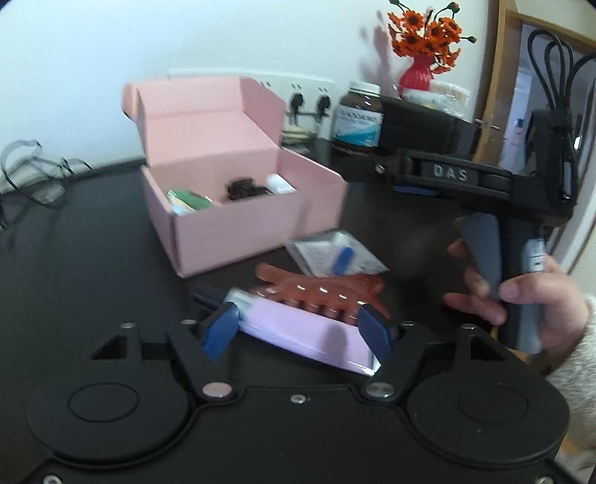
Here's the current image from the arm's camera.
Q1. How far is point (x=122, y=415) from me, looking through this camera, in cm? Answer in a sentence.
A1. It's roughly 4.2 centimeters from the lens.

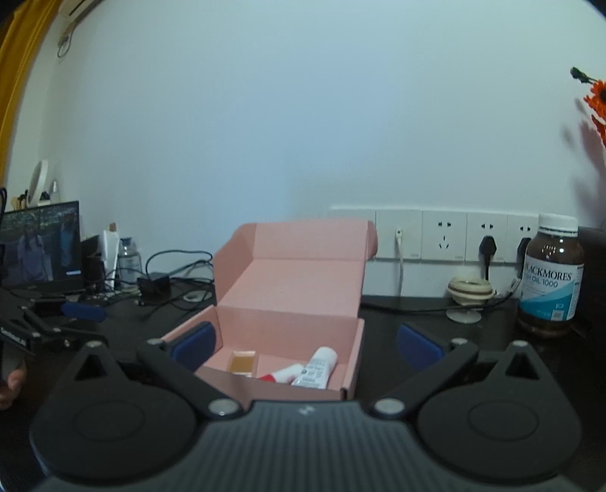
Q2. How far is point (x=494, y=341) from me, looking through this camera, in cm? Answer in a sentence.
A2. It's roughly 29.5 centimeters from the lens.

